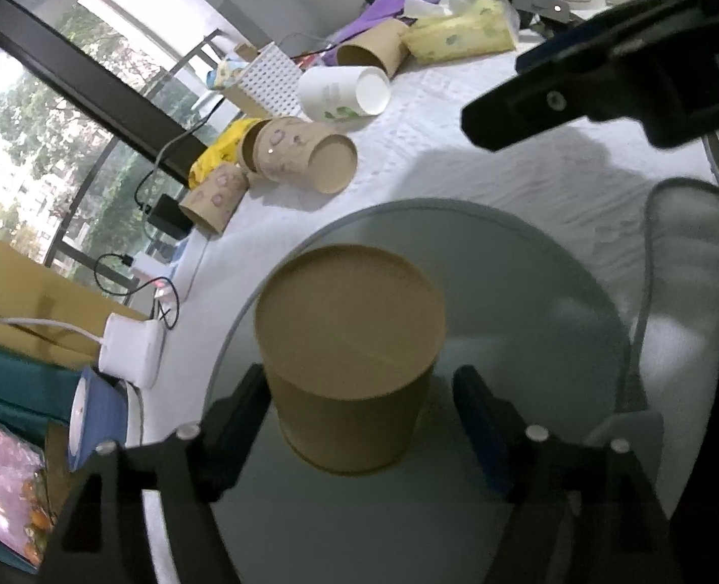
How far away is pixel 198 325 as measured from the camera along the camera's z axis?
32.0 cm

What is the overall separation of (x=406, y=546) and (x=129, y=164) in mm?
2117

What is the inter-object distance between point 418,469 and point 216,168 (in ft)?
1.326

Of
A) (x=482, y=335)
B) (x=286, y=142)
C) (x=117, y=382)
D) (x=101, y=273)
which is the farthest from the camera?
(x=101, y=273)

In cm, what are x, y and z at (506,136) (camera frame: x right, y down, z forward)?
(4.5, -4.8, 7.9)

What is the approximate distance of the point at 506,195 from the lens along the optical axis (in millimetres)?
167

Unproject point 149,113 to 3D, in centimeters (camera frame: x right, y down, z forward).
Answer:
(-35.7, -30.4, 37.1)

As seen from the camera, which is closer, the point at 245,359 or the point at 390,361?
the point at 390,361

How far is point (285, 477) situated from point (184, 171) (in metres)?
0.518

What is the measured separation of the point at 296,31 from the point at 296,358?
8.248 ft

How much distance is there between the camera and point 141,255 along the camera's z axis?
0.344 metres

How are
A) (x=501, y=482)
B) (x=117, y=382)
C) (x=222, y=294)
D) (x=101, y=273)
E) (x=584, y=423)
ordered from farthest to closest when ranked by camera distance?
(x=101, y=273) → (x=117, y=382) → (x=222, y=294) → (x=584, y=423) → (x=501, y=482)

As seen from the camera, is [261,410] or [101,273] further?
[101,273]

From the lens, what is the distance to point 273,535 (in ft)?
0.500

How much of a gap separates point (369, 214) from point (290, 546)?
0.782ft

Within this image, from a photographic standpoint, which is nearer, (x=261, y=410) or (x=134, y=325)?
(x=261, y=410)

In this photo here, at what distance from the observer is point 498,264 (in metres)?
0.153

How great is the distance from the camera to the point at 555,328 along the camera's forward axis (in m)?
0.123

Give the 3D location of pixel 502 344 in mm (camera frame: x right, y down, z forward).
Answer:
(68, 25, 135)

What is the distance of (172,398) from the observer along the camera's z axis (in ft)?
0.969

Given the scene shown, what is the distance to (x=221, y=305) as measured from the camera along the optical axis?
30.6cm

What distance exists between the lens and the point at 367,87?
0.257 meters

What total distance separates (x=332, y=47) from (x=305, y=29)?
6.623 feet
